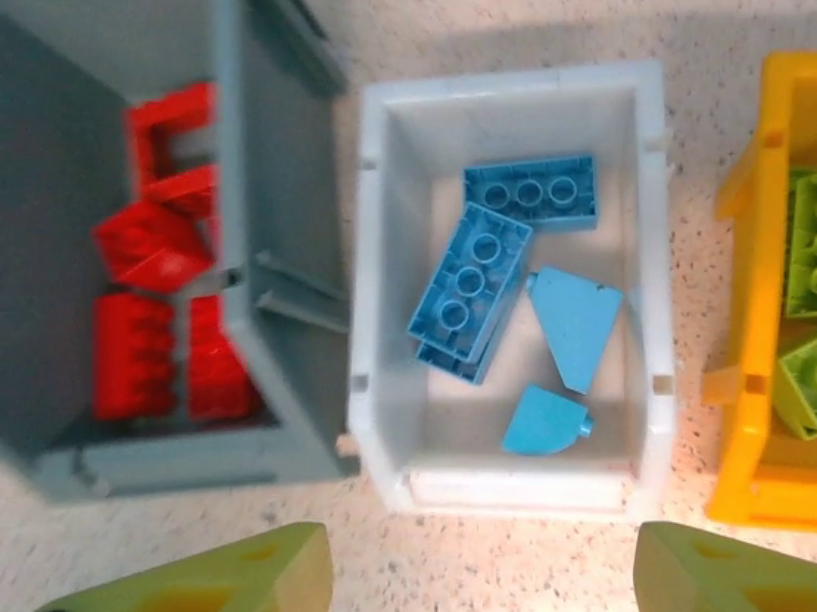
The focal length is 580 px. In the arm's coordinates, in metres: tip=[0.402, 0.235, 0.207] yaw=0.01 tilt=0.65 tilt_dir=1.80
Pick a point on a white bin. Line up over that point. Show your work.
White bin: at (508, 486)
Where the gripper would land: (542, 482)
Error right in the image ≈ -0.014 m
Error up in the image ≈ -0.002 m
Image right, in the arm's axes = (cos(yaw), sin(yaw)) = (cos(0.01), sin(0.01)) = (1.000, 0.010)
Image up, in the arm's axes = (-sin(yaw), cos(yaw)) = (-0.010, 1.000)
Move = error right * image right + error up * image up = -0.014 * (1.000, 0.010) + (-0.002) * (-0.010, 1.000) = (-0.014, -0.002) m
Target = tip + move = (0.402, 0.235) + (-0.014, -0.002) = (0.388, 0.233) m
Distance to move = sqrt((-0.014)^2 + (-0.002)^2) = 0.014 m
Lined up before the move (within 0.02 m)? 0.014 < 0.02, so yes
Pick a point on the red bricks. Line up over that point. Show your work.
Red bricks: at (149, 333)
Where the gripper would land: (542, 482)
Error right in the image ≈ -0.206 m
Error up in the image ≈ 0.075 m
Image right, in the arm's axes = (cos(yaw), sin(yaw)) = (cos(0.01), sin(0.01)) = (1.000, 0.010)
Image up, in the arm's axes = (-sin(yaw), cos(yaw)) = (-0.010, 1.000)
Move = error right * image right + error up * image up = -0.206 * (1.000, 0.010) + 0.075 * (-0.010, 1.000) = (-0.207, 0.073) m
Target = tip + move = (0.402, 0.235) + (-0.207, 0.073) = (0.195, 0.308) m
Distance to move = sqrt((-0.207)^2 + 0.073^2) = 0.219 m
Lined up before the move (within 0.02 m)? 0.219 >= 0.02, so no
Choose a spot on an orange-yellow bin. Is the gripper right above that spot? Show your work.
Orange-yellow bin: at (751, 421)
Where the gripper would land: (542, 482)
Error right in the image ≈ 0.074 m
Error up in the image ≈ 0.022 m
Image right, in the arm's axes = (cos(yaw), sin(yaw)) = (cos(0.01), sin(0.01)) = (1.000, 0.010)
Image up, in the arm's axes = (-sin(yaw), cos(yaw)) = (-0.010, 1.000)
Move = error right * image right + error up * image up = 0.074 * (1.000, 0.010) + 0.022 * (-0.010, 1.000) = (0.074, 0.023) m
Target = tip + move = (0.402, 0.235) + (0.074, 0.023) = (0.476, 0.258) m
Distance to move = sqrt(0.074^2 + 0.023^2) = 0.077 m
Lined up (within 0.02 m)? 0.077 >= 0.02, so no
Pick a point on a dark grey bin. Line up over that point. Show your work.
Dark grey bin: at (273, 272)
Where the gripper would land: (542, 482)
Error right in the image ≈ -0.094 m
Error up in the image ≈ 0.080 m
Image right, in the arm's axes = (cos(yaw), sin(yaw)) = (cos(0.01), sin(0.01)) = (1.000, 0.010)
Image up, in the arm's axes = (-sin(yaw), cos(yaw)) = (-0.010, 1.000)
Move = error right * image right + error up * image up = -0.094 * (1.000, 0.010) + 0.080 * (-0.010, 1.000) = (-0.095, 0.079) m
Target = tip + move = (0.402, 0.235) + (-0.095, 0.079) = (0.307, 0.314) m
Distance to move = sqrt((-0.095)^2 + 0.079^2) = 0.124 m
Lined up before the move (within 0.02 m)? 0.124 >= 0.02, so no
